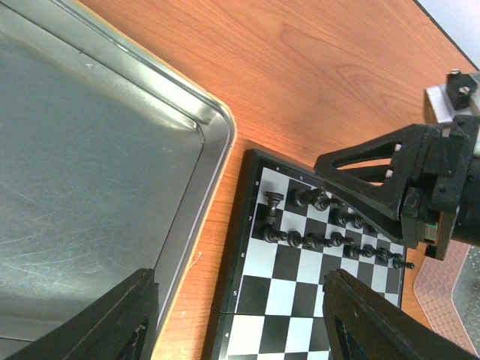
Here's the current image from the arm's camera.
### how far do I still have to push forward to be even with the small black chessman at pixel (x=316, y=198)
16.8 cm

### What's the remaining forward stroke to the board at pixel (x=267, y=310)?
11.7 cm

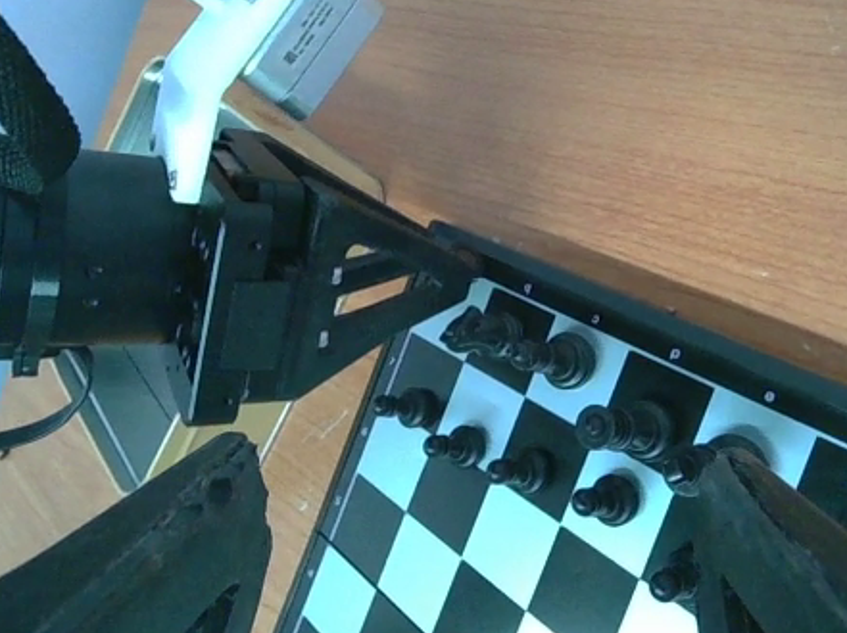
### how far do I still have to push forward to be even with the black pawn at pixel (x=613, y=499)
9.5 cm

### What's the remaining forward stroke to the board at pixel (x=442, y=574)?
11.2 cm

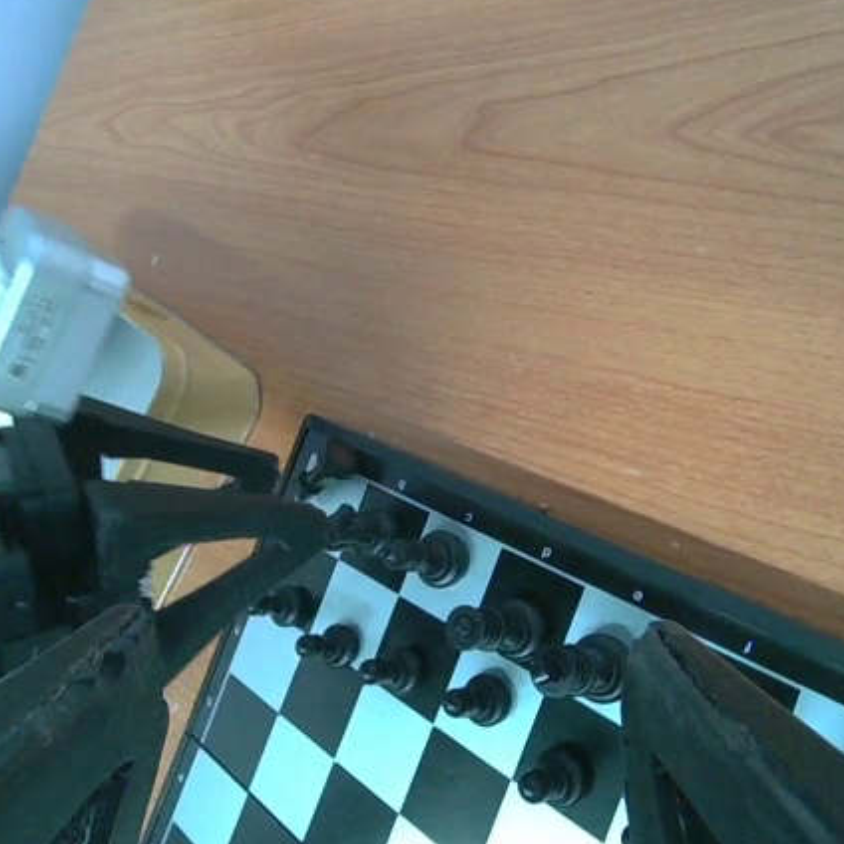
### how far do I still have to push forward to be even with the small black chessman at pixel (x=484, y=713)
9.5 cm

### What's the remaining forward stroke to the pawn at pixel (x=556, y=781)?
7.4 cm

